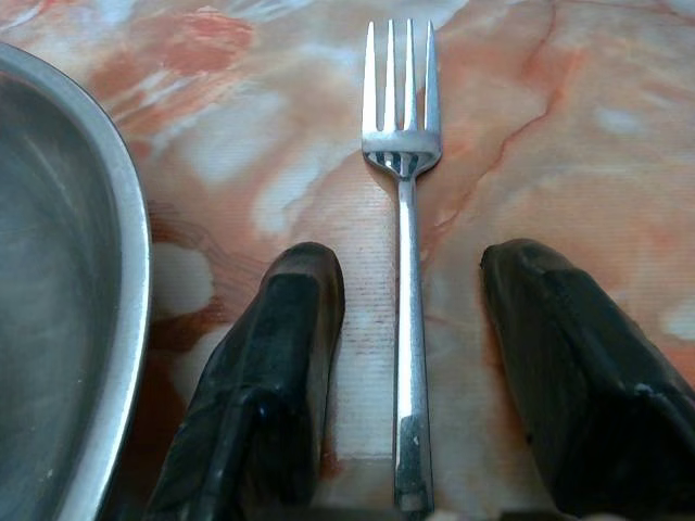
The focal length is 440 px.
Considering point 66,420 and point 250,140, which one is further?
point 250,140

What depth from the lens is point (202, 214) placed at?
115 mm

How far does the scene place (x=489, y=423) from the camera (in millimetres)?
85

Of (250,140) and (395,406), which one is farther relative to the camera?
(250,140)

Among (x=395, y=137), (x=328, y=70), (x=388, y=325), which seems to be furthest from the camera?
(x=328, y=70)

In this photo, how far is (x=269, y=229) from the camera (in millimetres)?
112

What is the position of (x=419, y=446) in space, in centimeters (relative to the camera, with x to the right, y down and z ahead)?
(1.4, 3.6, 8.4)

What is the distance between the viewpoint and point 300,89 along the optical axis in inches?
5.59

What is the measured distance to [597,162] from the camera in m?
0.119

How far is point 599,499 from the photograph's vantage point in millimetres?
63

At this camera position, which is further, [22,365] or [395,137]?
[395,137]

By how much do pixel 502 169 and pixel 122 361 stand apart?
0.101 m

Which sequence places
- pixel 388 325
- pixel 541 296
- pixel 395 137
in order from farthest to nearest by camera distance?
pixel 395 137
pixel 388 325
pixel 541 296

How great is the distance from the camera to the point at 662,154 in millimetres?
121

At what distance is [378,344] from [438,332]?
1.3 cm

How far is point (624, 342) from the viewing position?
61 mm

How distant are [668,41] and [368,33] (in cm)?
10.3

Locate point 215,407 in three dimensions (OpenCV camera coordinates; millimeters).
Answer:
(-18, 20, 59)

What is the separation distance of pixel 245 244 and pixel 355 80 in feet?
0.229

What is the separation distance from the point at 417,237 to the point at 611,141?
0.219 feet

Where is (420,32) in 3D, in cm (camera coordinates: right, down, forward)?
(2.7, -8.2, 15.6)

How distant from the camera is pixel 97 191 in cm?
9.0
